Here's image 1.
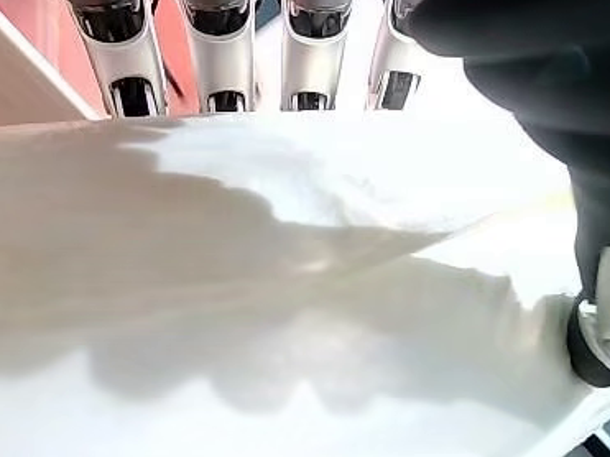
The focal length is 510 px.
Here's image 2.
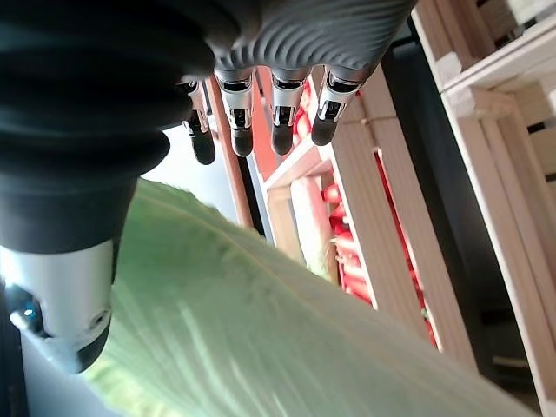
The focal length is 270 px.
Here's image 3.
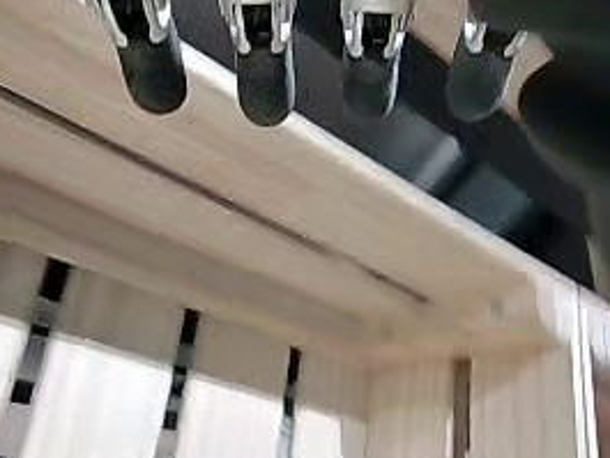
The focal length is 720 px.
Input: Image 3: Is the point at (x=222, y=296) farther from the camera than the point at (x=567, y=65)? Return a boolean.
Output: true
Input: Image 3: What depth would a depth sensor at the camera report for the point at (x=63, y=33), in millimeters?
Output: 251 millimetres
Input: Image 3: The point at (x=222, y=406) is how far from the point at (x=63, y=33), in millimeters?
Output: 223 millimetres
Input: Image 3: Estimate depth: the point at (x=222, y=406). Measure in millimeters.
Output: 397 millimetres
